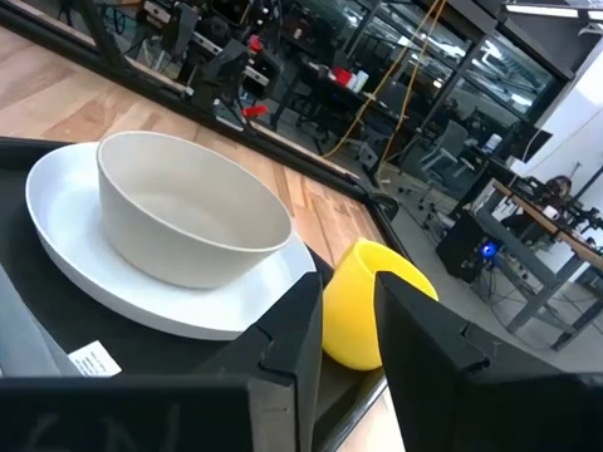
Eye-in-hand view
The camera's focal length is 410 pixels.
From where the camera sits, does the spot at pixel x=104, y=109 lie nearer than the spot at pixel x=150, y=180? Answer yes or no.
no
Which one's further back, the spot at pixel x=416, y=158 or the spot at pixel x=18, y=39?
the spot at pixel x=416, y=158
Depth reading at the spot at pixel x=402, y=180?
4905 mm
